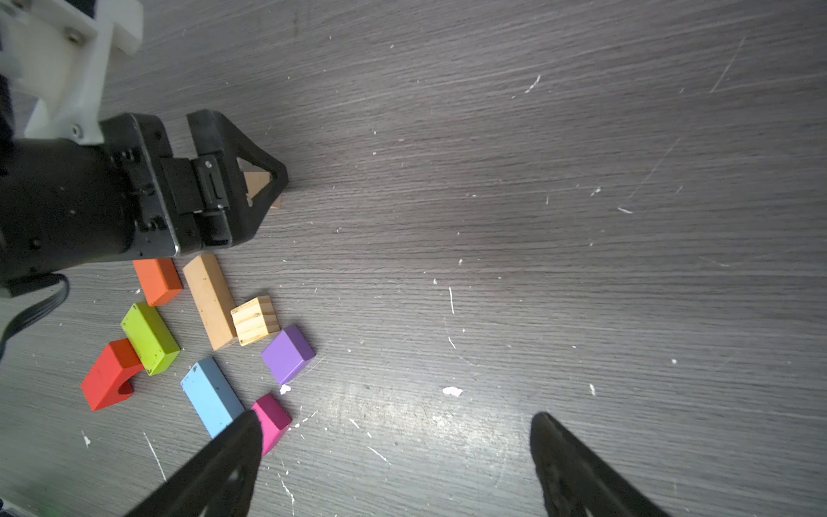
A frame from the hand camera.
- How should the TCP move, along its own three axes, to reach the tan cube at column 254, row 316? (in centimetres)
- 11.0 cm left / 5.2 cm down / 12.4 cm forward
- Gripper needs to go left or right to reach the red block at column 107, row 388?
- left
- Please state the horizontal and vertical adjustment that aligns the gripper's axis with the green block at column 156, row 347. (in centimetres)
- 21.6 cm left / 9.8 cm down
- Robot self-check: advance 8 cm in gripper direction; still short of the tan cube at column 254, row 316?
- yes
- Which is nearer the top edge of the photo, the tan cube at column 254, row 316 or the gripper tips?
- the tan cube at column 254, row 316
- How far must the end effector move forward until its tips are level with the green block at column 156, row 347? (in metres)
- roughly 0.142 m
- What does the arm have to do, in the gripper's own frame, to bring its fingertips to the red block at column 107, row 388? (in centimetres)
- 26.2 cm left / 13.0 cm down / 12.7 cm forward
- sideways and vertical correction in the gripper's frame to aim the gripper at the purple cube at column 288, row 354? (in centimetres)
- 7.8 cm left / 6.8 cm down
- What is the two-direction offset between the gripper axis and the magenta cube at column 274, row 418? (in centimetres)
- 9.3 cm left / 11.6 cm down
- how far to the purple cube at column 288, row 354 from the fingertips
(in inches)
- roughly 5.7 in
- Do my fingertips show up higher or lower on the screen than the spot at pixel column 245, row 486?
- higher
